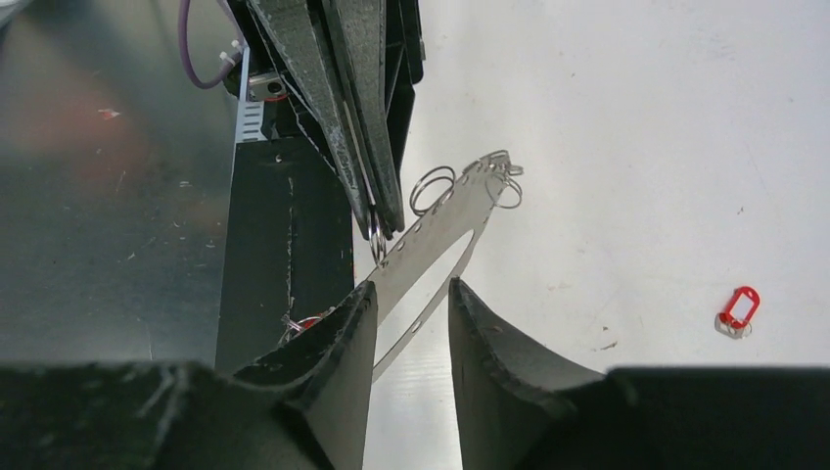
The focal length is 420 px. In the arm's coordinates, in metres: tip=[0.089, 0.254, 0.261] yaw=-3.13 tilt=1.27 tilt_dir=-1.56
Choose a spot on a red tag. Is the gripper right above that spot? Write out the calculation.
Red tag: at (736, 315)
Going straight down, the gripper lands at: (414, 364)
Offset right in the image ≈ 0.301 m
Offset up in the image ≈ 0.042 m
Image right, in the arm's axes = (cos(yaw), sin(yaw)) = (cos(-3.13), sin(-3.13)) = (-1.000, -0.012)
Image up, in the arm's axes = (-sin(yaw), cos(yaw)) = (0.012, -1.000)
Move = offset right × image right + offset up × image up = 0.301 × (-1.000, -0.012) + 0.042 × (0.012, -1.000) = (-0.300, -0.046) m
New position = tip + move = (0.089, 0.254) + (-0.300, -0.046) = (-0.211, 0.208) m
Length of the move = √((-0.300)² + (-0.046)²) = 0.304 m
Lined up (within 0.02 m)? 0.304 ≥ 0.02, so no
